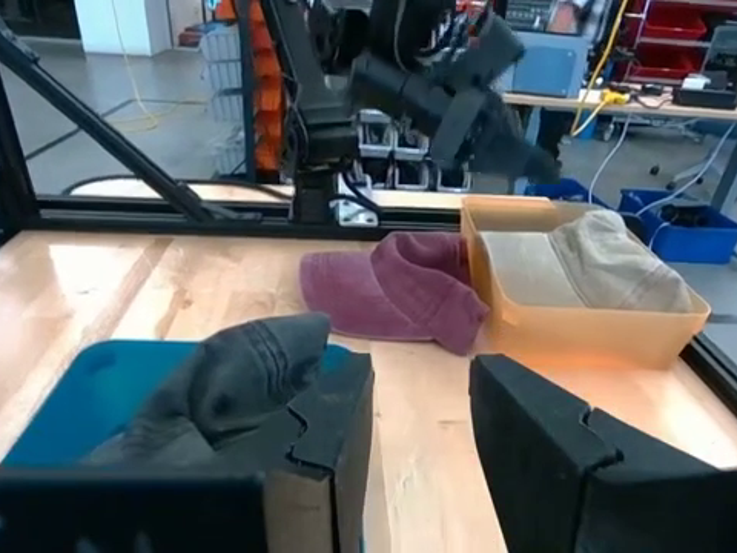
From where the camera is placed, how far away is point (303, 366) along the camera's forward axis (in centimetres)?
27.5

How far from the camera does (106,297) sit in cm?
50.6

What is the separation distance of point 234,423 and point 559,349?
303 mm

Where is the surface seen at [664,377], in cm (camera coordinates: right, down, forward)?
(26.8, 9.1, 44.5)

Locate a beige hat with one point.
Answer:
(601, 263)

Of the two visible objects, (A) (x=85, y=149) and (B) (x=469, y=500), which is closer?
(B) (x=469, y=500)

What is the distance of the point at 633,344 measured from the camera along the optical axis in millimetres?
438

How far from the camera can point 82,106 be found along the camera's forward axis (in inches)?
21.80

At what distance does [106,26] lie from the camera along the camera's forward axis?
4.800 metres

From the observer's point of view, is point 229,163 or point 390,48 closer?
point 390,48

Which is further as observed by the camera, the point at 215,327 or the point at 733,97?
the point at 733,97

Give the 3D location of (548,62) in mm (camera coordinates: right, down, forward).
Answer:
(746, -884, 2042)

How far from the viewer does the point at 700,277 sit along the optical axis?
2406 millimetres

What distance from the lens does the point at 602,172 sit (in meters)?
3.344

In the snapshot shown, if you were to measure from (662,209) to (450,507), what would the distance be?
110.73 inches

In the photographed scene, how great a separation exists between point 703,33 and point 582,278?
13.292 ft

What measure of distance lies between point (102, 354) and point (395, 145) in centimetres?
197.3

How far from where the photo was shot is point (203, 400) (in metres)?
0.252
